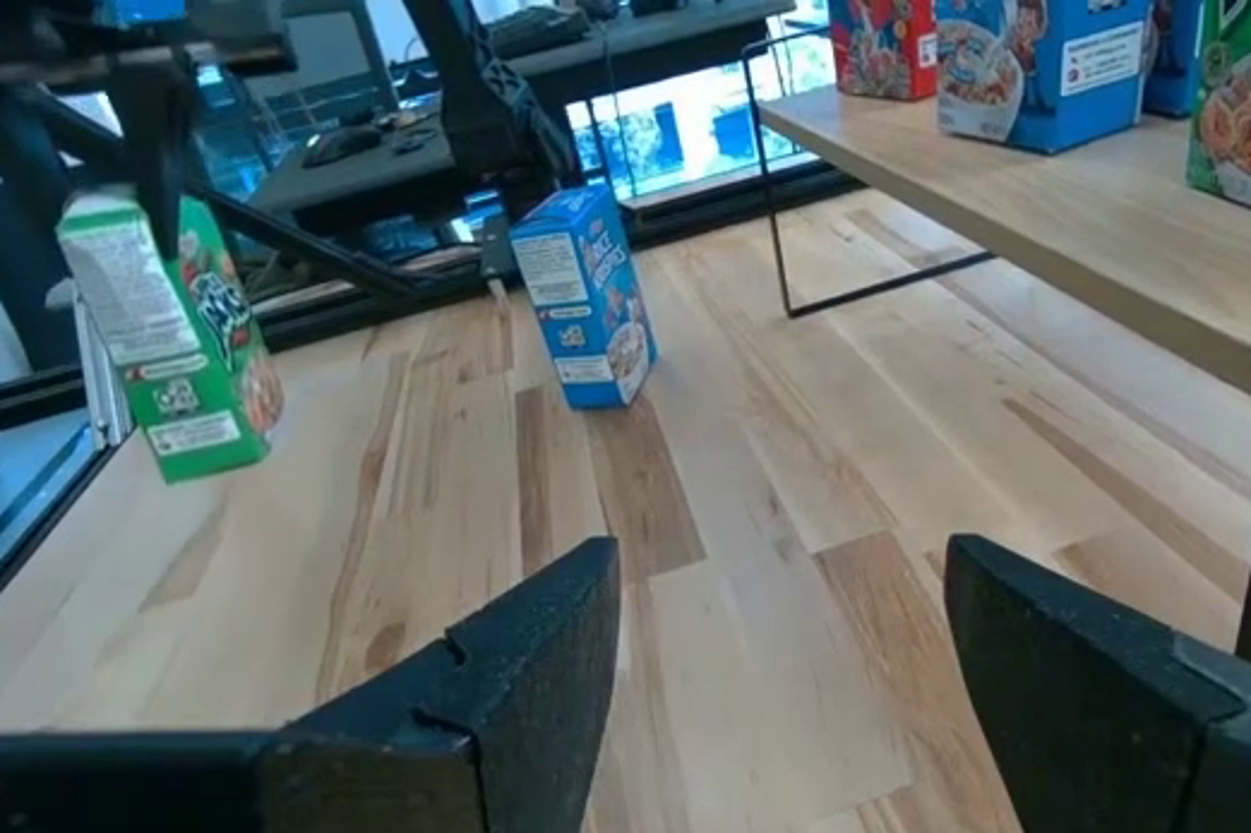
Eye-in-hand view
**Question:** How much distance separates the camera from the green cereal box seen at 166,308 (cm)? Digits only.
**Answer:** 33.5

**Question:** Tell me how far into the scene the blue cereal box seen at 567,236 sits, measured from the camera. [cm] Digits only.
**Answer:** 44.0

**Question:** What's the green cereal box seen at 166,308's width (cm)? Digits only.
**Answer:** 6.5

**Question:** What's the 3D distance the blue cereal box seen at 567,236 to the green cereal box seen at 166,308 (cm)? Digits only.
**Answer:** 19.5

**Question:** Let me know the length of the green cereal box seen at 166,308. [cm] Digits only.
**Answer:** 13.0

